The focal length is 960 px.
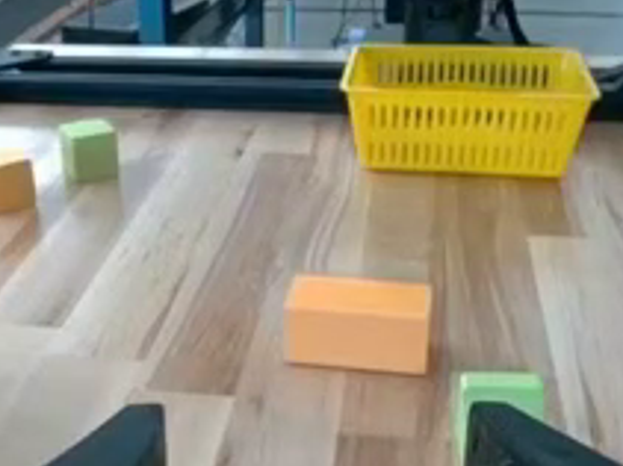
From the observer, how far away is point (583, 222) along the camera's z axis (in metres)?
0.556

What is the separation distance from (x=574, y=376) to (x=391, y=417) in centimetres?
8.6

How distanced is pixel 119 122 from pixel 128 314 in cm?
29.3

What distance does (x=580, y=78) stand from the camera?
62.1cm

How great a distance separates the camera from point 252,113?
2.415 feet

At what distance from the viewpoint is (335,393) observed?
39.6cm

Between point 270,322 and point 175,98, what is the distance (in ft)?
1.135

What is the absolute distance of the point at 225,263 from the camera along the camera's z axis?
50.4cm

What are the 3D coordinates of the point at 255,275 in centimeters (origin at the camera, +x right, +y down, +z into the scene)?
(-3.0, 2.2, 49.1)

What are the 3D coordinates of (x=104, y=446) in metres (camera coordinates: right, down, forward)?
(-0.020, 0.021, 0.091)

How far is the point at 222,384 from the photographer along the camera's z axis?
40.2 cm

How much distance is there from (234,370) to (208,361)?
0.014m

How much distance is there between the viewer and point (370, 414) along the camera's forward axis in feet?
1.259

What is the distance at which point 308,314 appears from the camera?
1.336ft

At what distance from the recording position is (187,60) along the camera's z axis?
82.2 cm

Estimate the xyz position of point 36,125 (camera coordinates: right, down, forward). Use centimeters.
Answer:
(-20.6, -8.0, 70.8)
